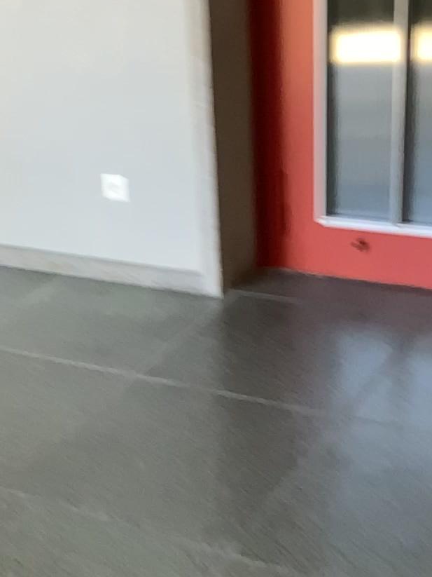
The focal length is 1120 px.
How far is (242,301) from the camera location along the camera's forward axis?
12.6 feet

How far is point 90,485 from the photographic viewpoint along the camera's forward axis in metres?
2.81

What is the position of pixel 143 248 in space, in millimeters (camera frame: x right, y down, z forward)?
(-261, -143, 4009)

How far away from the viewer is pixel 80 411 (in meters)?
3.17

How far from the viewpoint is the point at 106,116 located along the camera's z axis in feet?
12.7

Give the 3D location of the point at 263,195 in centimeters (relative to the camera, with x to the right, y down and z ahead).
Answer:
(16, -32, 397)

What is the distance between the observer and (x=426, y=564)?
245 cm

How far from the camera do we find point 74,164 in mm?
4016

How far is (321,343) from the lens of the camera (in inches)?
138

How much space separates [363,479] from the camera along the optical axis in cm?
278

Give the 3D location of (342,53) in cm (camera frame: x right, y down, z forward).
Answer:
(40, -75, 367)

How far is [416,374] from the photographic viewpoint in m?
3.28
